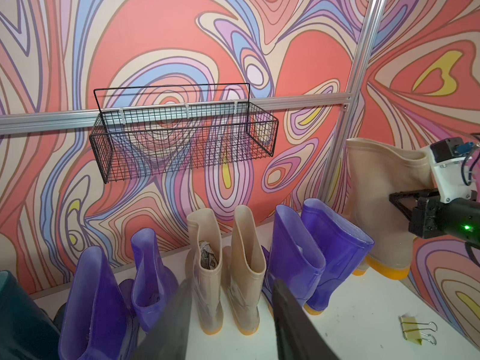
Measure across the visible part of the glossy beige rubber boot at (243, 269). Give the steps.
Actual span ~ 29.9 cm
Endpoints: (242, 333), (246, 206)
Apparent span = sqrt((246 - 242)**2 + (333 - 206)**2) = 127 px
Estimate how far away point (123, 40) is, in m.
0.437
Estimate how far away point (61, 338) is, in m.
0.252
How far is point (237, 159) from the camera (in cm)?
68.4
